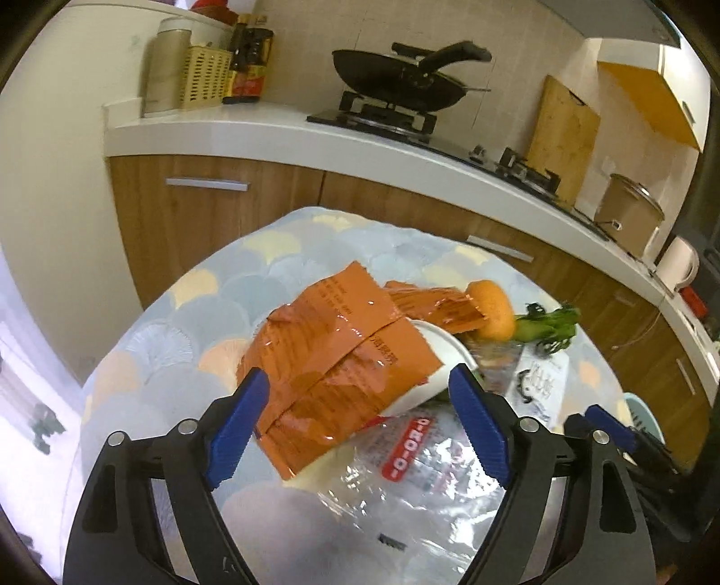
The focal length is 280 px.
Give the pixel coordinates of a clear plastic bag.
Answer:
(419, 486)

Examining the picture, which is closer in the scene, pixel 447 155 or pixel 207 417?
pixel 207 417

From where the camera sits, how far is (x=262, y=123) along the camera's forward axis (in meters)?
0.29

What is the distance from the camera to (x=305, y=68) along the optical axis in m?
0.64

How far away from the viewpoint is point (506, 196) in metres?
0.35

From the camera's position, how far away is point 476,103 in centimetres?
70.4

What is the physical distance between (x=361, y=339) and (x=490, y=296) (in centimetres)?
13.3

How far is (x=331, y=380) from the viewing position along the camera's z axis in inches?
4.77

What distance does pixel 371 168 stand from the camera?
33.9 centimetres

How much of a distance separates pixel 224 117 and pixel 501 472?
1.544 feet

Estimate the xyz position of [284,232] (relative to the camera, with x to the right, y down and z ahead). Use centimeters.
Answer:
(-8.1, -7.0, 28.4)

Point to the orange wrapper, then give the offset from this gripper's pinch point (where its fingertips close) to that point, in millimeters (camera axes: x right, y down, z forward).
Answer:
(333, 356), offset (-12, -8, -8)

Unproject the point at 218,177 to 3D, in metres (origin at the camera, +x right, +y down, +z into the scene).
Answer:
(-0.209, -0.176, 0.342)

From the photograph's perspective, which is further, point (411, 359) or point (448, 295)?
point (448, 295)

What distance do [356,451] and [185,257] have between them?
45.8 cm

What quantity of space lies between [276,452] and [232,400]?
71 mm

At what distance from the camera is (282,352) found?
139 mm

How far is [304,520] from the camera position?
11.2 cm

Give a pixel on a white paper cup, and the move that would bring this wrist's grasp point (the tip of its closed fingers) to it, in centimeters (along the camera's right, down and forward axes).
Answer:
[452, 353], offset (5.0, -0.5, 1.2)

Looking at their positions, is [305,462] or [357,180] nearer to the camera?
[305,462]
